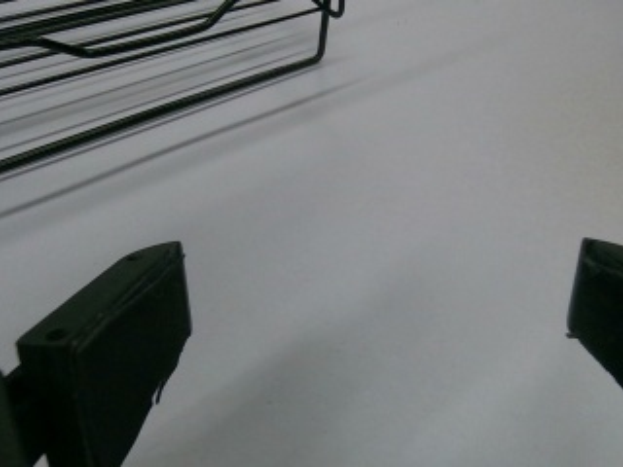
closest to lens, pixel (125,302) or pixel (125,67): pixel (125,302)
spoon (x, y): not in view
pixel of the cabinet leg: cabinet leg not found
